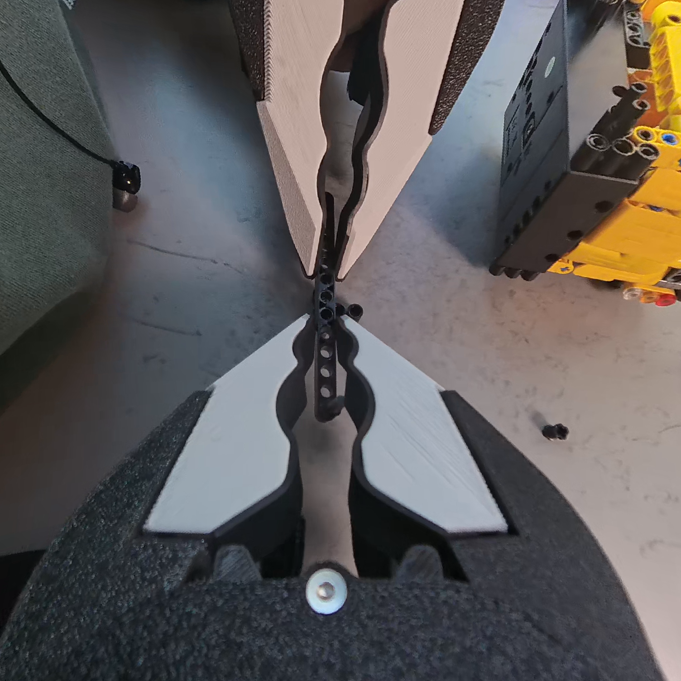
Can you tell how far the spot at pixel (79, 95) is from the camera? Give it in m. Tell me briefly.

About 0.152 m.

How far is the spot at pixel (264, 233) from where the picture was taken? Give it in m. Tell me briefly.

Roughly 0.184 m.

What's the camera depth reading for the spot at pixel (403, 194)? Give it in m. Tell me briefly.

Roughly 0.205 m from the viewpoint.

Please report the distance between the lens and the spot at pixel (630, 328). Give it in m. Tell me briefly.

0.201 m from the camera.

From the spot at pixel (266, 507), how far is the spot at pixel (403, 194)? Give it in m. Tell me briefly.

Approximately 0.185 m.

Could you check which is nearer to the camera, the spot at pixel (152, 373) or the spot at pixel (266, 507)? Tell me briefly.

Pretty sure it's the spot at pixel (266, 507).

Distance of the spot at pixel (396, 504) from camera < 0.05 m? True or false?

False

